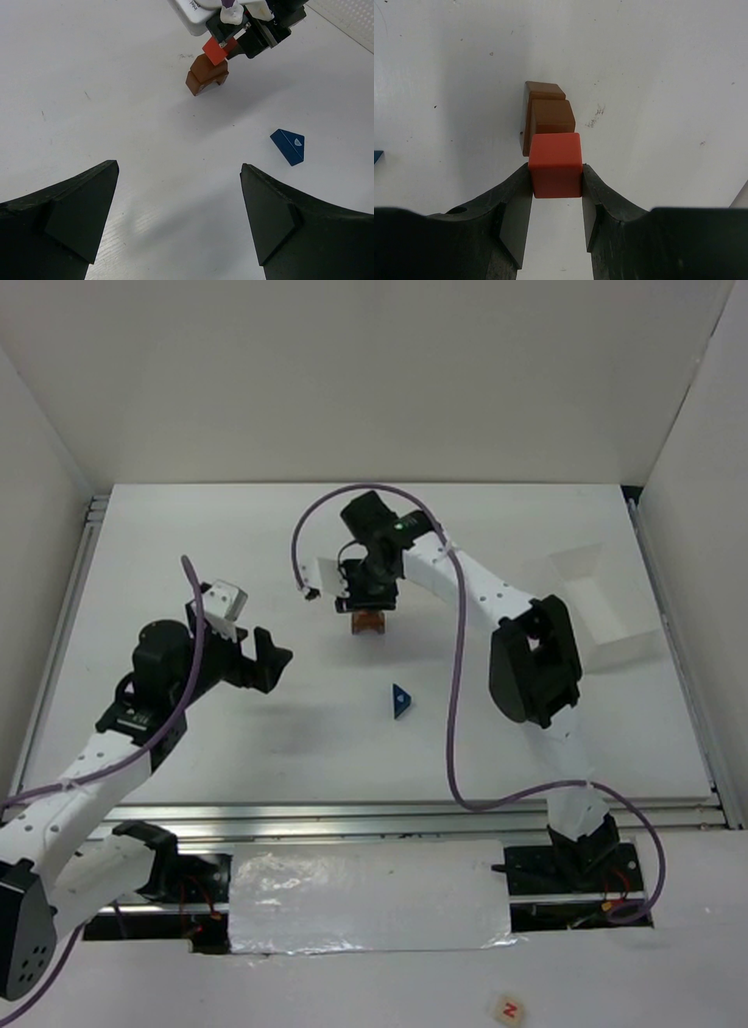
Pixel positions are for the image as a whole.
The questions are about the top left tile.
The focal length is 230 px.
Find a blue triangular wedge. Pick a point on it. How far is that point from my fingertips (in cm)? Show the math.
Where the fingertips would meet: at (177, 167), depth ≈ 14.9 cm
Blue triangular wedge: at (289, 146), depth ≈ 33.3 cm
Ahead = object depth - fingertip depth = 33.3 - 14.9 = 18.4 cm
Right of the fingertips ≈ 15.5 cm
Down from the fingertips ≈ -1.1 cm
Straight-line distance = √(ahead² + right² + down²) = √(18.4² + 15.5² + (-1.1)²) = 24.1 cm
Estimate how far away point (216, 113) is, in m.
0.36
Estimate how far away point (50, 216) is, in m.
0.08
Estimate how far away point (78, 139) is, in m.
0.31
